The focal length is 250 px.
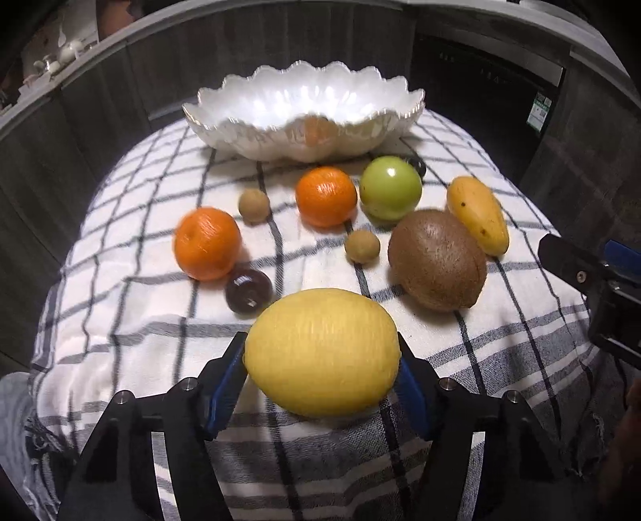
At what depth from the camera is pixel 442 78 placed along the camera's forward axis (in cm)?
51.0

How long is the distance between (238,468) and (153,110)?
103.3 centimetres

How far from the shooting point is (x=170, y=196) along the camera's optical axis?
214 millimetres

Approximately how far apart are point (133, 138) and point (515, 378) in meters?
1.174

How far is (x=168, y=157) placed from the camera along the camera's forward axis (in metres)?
0.265

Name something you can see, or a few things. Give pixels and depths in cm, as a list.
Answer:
- white scalloped bowl [280, 140]: 17.6 cm
- large yellow lemon [322, 353]: 7.6 cm
- brown kiwi [437, 259]: 11.5 cm
- mango [477, 215]: 15.7 cm
- green apple [390, 188]: 16.0 cm

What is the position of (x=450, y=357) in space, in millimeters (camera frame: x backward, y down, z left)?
(-126, 50, -79)

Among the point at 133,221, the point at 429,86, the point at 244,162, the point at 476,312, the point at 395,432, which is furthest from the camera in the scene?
the point at 429,86

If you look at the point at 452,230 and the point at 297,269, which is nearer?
the point at 452,230

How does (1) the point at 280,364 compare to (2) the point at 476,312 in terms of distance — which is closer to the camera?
(1) the point at 280,364

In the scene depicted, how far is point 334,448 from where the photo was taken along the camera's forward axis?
0.100 meters

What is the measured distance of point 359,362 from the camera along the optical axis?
75mm

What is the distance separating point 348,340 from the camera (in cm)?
7.8

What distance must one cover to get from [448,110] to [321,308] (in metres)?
0.810

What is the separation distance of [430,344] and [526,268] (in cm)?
13.1

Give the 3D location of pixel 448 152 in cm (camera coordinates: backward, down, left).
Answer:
(-26.2, -15.6, -17.0)

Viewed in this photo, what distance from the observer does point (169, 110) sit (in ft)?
2.069

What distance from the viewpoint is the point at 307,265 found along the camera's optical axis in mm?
165
